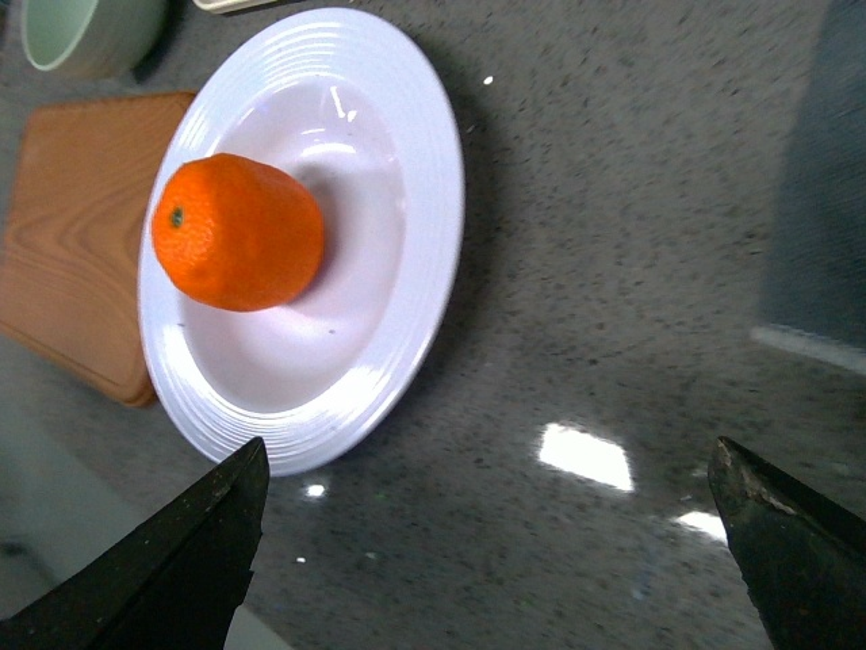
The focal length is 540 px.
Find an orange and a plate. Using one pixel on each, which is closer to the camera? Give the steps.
Orange: pixel (236, 229), depth: about 22.3 cm
Plate: pixel (329, 98), depth: about 26.6 cm
Comparison: 22.3 < 26.6
Answer: orange
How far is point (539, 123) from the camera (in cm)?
22.7
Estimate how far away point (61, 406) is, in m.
0.448
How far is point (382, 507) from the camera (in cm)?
25.4
